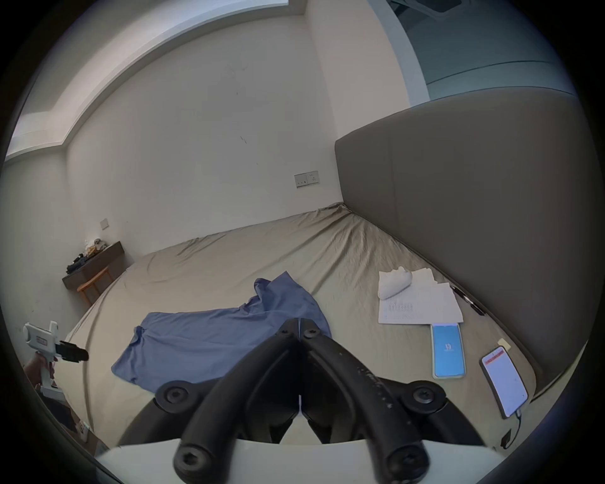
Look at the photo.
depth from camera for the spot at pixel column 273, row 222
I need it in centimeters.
about 130.6 cm
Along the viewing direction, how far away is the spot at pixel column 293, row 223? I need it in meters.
about 1.179 m
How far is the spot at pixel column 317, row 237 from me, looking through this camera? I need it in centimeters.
about 89.2 cm
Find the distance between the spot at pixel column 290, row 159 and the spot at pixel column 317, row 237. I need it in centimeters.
about 68.4 cm
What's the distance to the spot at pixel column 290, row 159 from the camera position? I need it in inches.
about 47.9 in
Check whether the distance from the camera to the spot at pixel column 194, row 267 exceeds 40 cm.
yes
